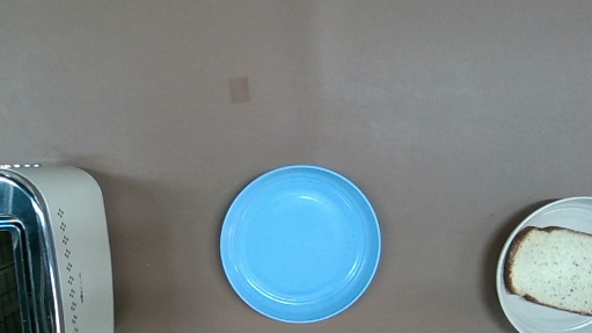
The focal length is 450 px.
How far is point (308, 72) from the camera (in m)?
0.551
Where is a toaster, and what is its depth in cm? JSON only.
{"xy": [26, 224], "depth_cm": 39.5}
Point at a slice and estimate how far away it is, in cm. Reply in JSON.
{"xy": [556, 265], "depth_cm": 56.1}
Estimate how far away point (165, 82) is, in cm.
55.4
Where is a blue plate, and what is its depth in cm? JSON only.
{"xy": [301, 230], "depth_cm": 57.1}
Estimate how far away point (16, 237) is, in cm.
39.7
